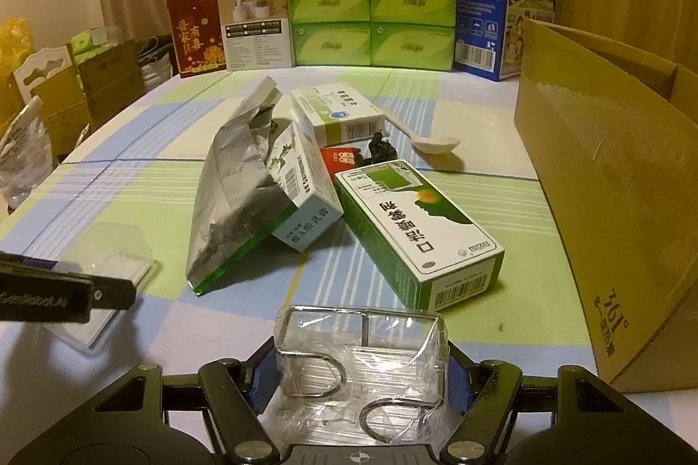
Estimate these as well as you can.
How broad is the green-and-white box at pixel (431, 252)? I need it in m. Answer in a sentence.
In reality, the green-and-white box at pixel (431, 252) is 0.059 meters wide.

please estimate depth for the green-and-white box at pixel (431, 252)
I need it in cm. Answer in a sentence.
The green-and-white box at pixel (431, 252) appears at a camera distance of 18.3 centimeters.

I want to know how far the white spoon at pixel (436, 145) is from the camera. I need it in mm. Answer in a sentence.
In this image, the depth of the white spoon at pixel (436, 145) is roughly 293 millimeters.

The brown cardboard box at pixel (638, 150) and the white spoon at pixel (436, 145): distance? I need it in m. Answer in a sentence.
Between the brown cardboard box at pixel (638, 150) and the white spoon at pixel (436, 145), the distance is 0.185 meters.

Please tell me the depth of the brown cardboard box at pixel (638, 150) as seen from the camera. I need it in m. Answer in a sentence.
The distance between the lens and the brown cardboard box at pixel (638, 150) is 0.124 meters.

